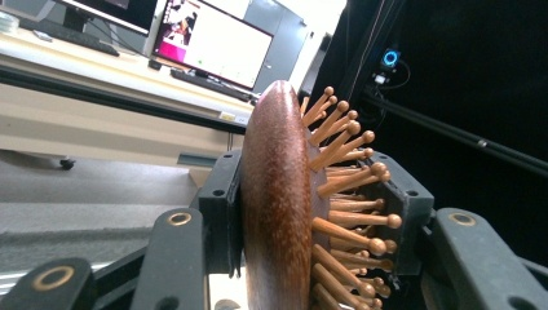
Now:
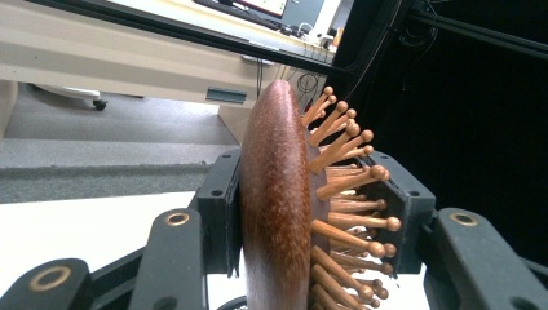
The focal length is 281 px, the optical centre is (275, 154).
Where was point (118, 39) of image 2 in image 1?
[95, 109]
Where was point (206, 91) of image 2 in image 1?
[177, 154]
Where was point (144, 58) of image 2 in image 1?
[118, 126]
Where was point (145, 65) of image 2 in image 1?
[119, 132]
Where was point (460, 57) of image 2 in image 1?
[405, 134]
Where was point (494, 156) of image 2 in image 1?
hidden
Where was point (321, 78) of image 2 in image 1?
hidden
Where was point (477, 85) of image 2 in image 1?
[420, 160]
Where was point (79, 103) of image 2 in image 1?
[45, 163]
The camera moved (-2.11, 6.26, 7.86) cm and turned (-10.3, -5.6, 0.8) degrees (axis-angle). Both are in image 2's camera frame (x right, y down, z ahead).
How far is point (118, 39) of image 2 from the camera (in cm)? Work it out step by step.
Match in image 1: (95, 109)
Lens distortion: small
Corrected for the turn = (95, 109) rotated by (10.3, 5.6, -0.8) degrees = (124, 62)
Disparity in y = 62 - 39 = 23 px
Pixels from centre = 62 - 154 = -92 px
Depth = (focal length * move down - pixels from centre * move ahead) / disparity = (281 * 6.26 - (-92) * 7.86) / 23 = (1759.06 - (-723.12)) / 23 = 2482.18 / 23 = 107.9 cm
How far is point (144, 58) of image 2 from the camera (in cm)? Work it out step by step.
Match in image 1: (118, 126)
Lens distortion: small
Corrected for the turn = (118, 126) rotated by (10.3, 5.6, -0.8) degrees = (147, 78)
Disparity in y = 78 - 58 = 20 px
Pixels from centre = 78 - 154 = -76 px
Depth = (focal length * move down - pixels from centre * move ahead) / disparity = (281 * 6.26 - (-76) * 7.86) / 20 = (1759.06 - (-597.36)) / 20 = 2356.42 / 20 = 117.8 cm
